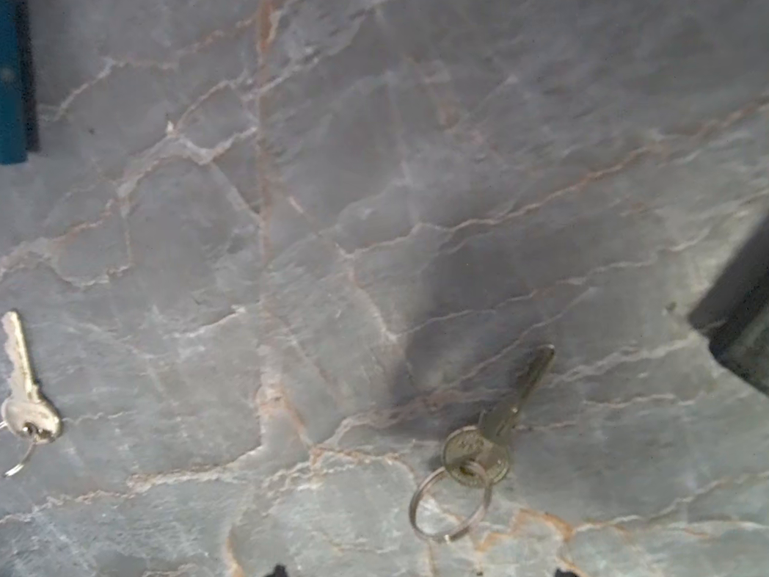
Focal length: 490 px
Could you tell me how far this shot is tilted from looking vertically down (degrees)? 27
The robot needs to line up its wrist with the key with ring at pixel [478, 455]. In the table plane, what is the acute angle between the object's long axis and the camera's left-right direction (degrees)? 70
